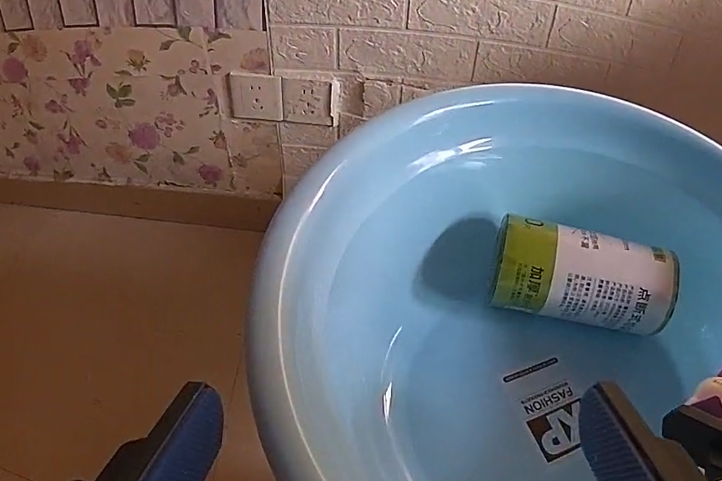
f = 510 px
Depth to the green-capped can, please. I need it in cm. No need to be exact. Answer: 23 cm.
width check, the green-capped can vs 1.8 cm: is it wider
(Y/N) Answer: Y.
